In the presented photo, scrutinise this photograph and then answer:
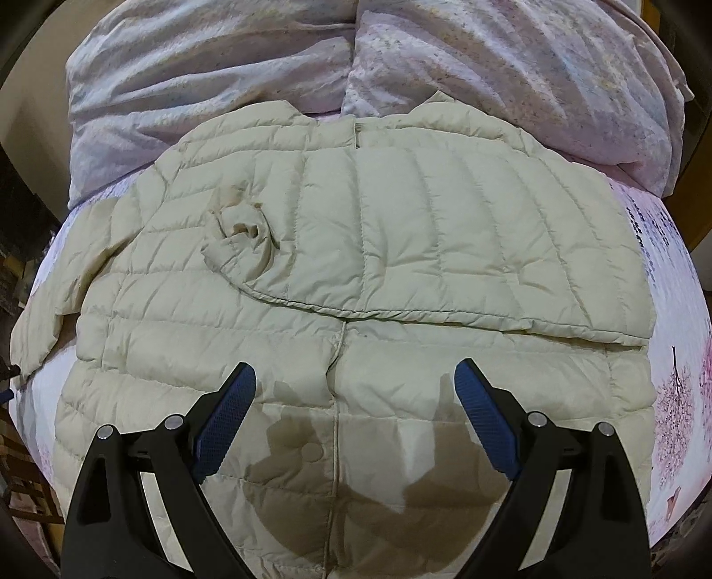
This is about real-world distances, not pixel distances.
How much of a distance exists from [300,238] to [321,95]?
0.838 ft

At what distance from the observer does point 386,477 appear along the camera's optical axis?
0.360 ft

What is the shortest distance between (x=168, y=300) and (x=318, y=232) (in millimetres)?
119

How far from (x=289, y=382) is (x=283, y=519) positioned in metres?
0.076

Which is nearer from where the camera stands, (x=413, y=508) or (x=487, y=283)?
(x=413, y=508)

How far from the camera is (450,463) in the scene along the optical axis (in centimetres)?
10.9

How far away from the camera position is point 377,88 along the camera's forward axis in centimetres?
25.9

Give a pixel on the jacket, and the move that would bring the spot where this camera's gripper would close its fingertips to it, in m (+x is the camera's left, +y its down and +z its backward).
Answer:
(312, 312), offset (0.026, -0.023, -0.029)

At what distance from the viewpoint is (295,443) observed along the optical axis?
12.0cm

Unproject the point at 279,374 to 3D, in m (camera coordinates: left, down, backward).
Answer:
(0.040, 0.045, -0.136)

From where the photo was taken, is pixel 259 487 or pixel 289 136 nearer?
pixel 259 487

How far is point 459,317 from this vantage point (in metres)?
0.147

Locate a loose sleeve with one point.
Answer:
(49,312)

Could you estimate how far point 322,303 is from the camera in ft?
0.514

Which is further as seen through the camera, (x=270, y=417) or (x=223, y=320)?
(x=223, y=320)

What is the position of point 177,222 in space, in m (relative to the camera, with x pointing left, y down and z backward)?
(0.161, -0.061, -0.205)

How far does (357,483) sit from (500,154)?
0.295 m

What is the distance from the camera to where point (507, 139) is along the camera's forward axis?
235 mm

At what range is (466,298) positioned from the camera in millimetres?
153
